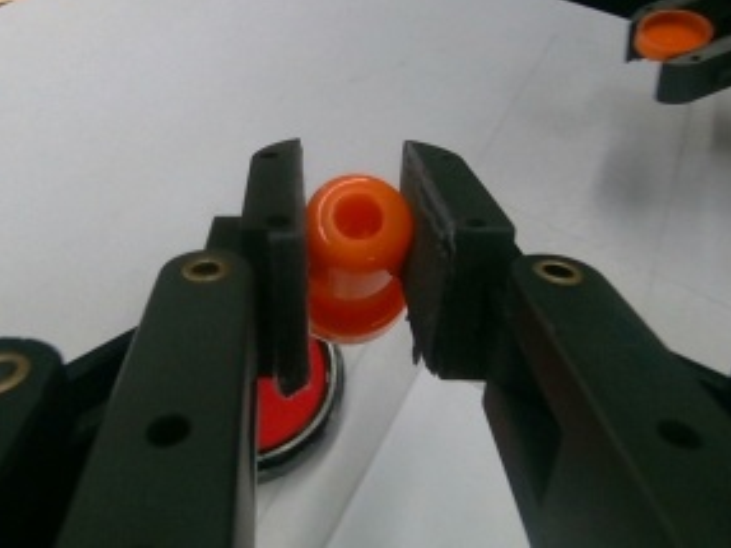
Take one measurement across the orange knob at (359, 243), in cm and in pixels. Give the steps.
True size ≈ 3.0 cm
Edges: (359, 177), (359, 340)
Size in pixels = 340 - 177 = 163 px
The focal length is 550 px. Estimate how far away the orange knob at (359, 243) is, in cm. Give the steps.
Distance from the camera = focal length * true size / size in pixels = 550 * 3.0 / 163 = 10.1 cm
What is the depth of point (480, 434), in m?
0.186
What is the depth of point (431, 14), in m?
0.387
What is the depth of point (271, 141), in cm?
27.8
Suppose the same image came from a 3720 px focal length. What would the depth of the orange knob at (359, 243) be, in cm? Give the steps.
Distance from the camera = focal length * true size / size in pixels = 3720 * 3.0 / 163 = 68.5 cm
